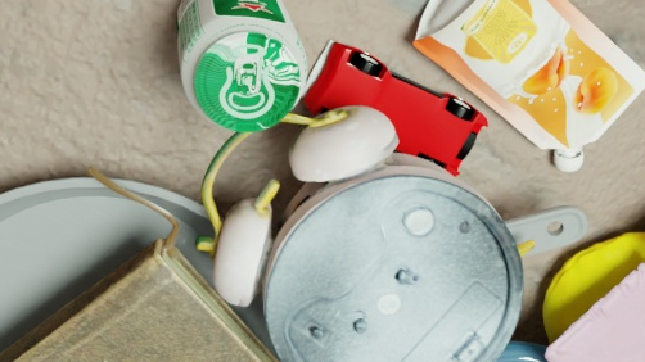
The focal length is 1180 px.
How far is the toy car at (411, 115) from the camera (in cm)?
59.0
